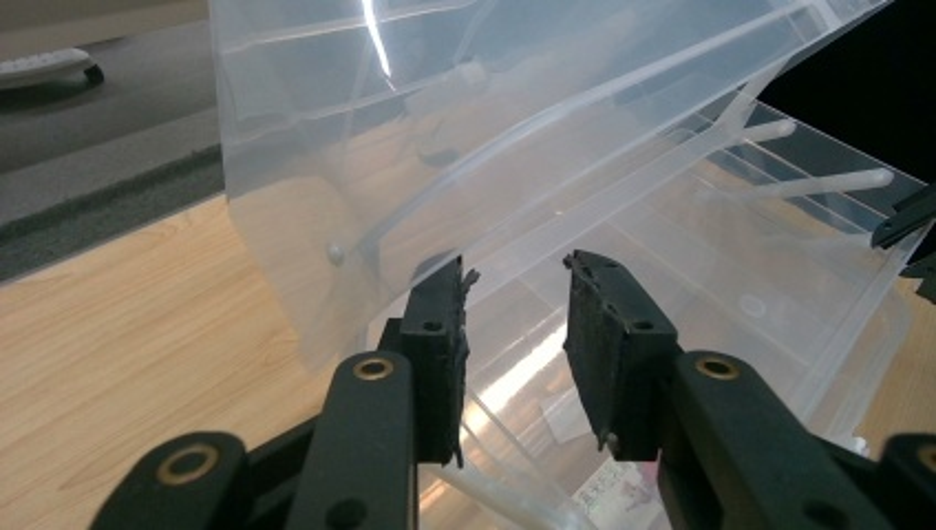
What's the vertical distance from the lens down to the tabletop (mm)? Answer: 314
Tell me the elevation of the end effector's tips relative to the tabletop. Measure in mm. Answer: 225
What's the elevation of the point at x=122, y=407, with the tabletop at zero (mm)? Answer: 0
